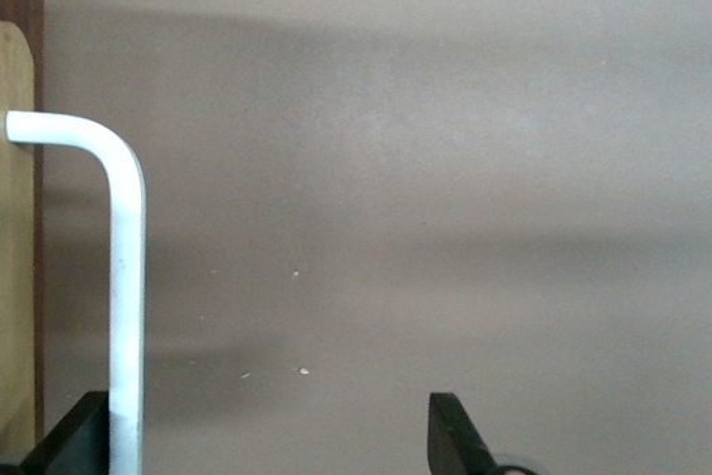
fingertip-to-white handle at (125, 310) distance = 66 millimeters
